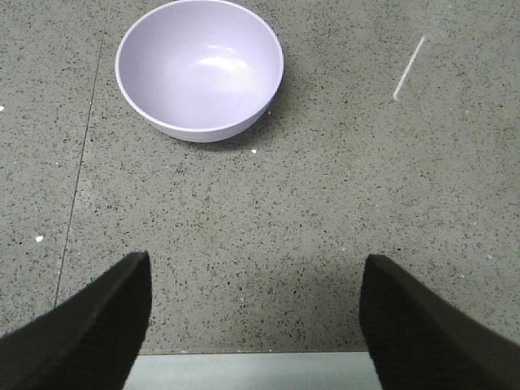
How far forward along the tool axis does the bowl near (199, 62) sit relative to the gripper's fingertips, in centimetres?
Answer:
28.7cm
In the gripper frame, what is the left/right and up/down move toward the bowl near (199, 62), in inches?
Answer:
Left 2.1in / up 1.5in
